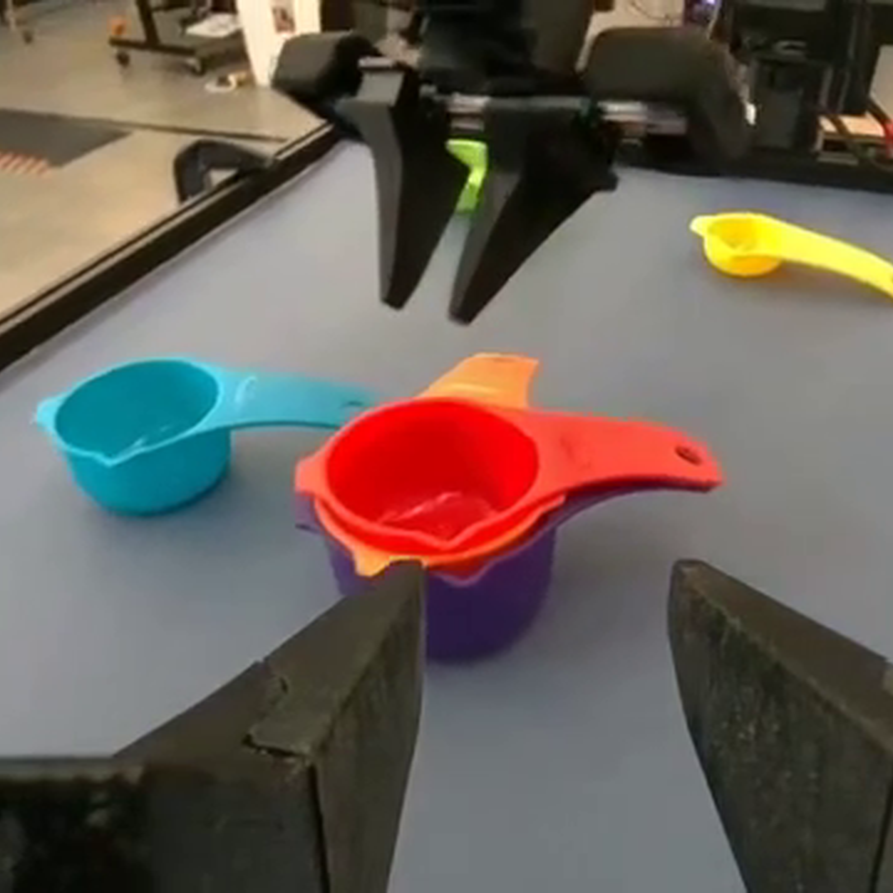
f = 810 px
### How far is the red cup seen at (427, 477) displaced sideways from the gripper fingers? [cm] A rough figure will do.
Left 3 centimetres.

### Can you tell me how I should move the hand, sideways, vertically and forward or back, to get to the purple measuring cup seen at (482, 596)? [cm] A rough figure will do.
Left 1 centimetre; down 7 centimetres; forward 13 centimetres.

### What's the distance between the gripper's fingertips and the orange measuring cup seen at (487, 385)? [cm] A rough figure will do.
20 centimetres.

### How far in front of the tool tip does the red cup seen at (427, 477) sit along the gripper's axis, ignoring sideways offset? [cm] A rough figure will do.
18 centimetres.

